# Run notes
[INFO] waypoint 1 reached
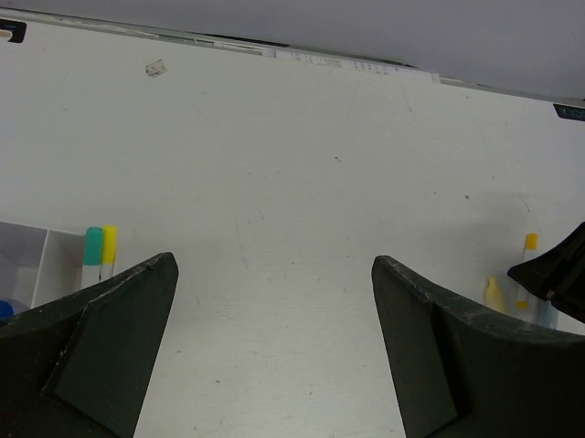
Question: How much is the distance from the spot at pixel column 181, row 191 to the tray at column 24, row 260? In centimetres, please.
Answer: 16.3 cm

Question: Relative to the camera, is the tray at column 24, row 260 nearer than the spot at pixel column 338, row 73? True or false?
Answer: true

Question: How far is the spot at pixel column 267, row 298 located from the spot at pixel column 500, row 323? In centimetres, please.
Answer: 32.6 cm

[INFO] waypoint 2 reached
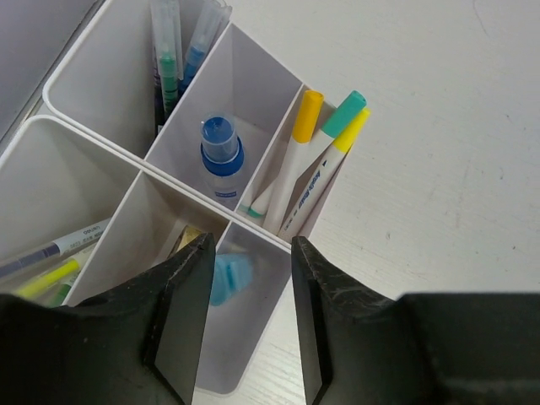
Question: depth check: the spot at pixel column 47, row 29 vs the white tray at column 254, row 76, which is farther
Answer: the spot at pixel column 47, row 29

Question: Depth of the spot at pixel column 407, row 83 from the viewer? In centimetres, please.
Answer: 30.7 cm

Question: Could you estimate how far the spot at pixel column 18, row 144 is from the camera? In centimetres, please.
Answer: 14.5 cm

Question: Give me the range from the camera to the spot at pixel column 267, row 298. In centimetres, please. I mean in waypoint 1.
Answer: 39.0 cm

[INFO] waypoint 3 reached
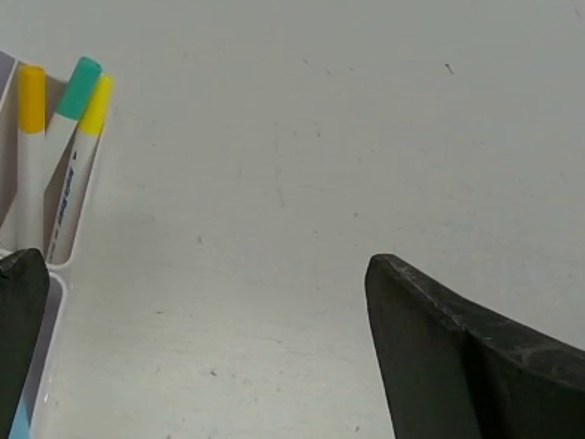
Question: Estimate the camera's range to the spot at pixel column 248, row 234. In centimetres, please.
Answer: 37.8 cm

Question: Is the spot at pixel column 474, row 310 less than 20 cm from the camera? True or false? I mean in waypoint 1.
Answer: true

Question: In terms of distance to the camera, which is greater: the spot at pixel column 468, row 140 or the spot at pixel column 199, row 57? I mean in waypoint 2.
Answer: the spot at pixel column 468, row 140

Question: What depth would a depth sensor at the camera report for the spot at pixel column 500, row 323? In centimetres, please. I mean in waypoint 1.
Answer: 7.7 cm

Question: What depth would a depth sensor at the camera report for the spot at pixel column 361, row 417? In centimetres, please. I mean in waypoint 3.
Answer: 36.7 cm

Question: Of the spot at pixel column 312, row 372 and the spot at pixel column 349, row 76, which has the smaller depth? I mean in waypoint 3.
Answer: the spot at pixel column 312, row 372

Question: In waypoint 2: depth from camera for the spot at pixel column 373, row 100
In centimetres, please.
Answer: 30.3 cm

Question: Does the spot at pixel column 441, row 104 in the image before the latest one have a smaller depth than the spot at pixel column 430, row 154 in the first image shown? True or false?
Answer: true

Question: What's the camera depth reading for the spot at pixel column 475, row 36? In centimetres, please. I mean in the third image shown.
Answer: 51.0 cm

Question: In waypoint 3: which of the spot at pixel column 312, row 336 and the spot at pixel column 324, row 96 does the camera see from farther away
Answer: the spot at pixel column 324, row 96

